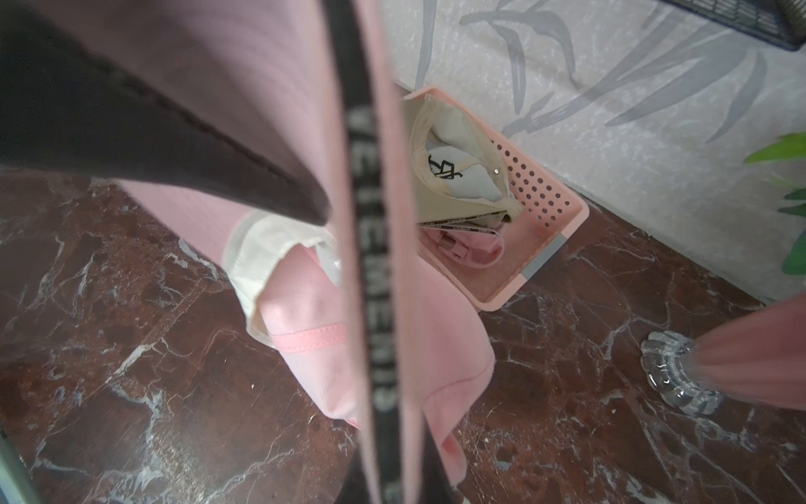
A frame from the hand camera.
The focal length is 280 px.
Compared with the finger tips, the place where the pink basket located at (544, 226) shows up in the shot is higher.
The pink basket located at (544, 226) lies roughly 41 centimeters from the fingertips.
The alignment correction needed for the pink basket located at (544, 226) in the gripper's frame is 22 centimeters to the right and 7 centimeters down.
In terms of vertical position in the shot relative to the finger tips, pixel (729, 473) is further down.
